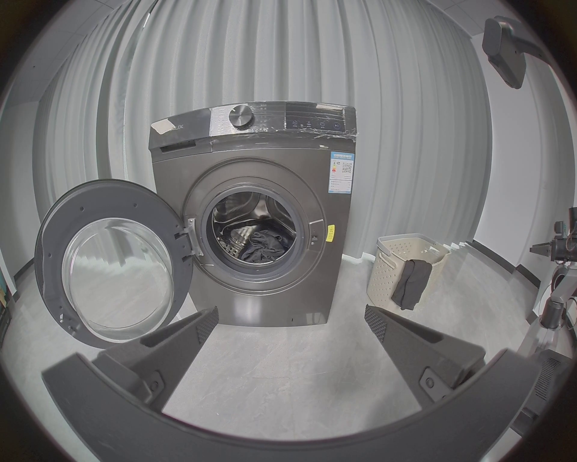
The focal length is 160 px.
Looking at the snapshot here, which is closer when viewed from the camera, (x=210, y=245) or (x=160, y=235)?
(x=160, y=235)

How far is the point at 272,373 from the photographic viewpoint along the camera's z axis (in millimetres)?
455

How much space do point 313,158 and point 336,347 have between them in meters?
0.72

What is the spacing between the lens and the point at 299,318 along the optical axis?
0.62 m

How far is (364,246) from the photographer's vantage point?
1121 millimetres

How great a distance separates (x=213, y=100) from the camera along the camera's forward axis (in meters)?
0.68

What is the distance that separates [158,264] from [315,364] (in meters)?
0.64

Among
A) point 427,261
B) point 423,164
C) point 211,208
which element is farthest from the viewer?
point 423,164

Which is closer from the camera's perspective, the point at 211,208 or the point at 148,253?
the point at 148,253

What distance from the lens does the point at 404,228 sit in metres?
1.08

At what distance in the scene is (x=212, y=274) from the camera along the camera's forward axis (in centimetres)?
52.2

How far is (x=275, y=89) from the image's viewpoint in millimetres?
668

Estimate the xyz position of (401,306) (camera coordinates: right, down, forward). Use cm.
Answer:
(49.7, 33.4, 54.7)

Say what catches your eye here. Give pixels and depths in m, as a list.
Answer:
- machine [264, 210]: 0.718 m

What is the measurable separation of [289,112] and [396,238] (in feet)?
2.63

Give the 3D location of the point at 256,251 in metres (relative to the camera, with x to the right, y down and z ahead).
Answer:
(-0.131, 0.085, 0.637)

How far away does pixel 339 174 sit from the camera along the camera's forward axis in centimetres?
39.2

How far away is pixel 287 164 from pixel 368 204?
2.686 ft
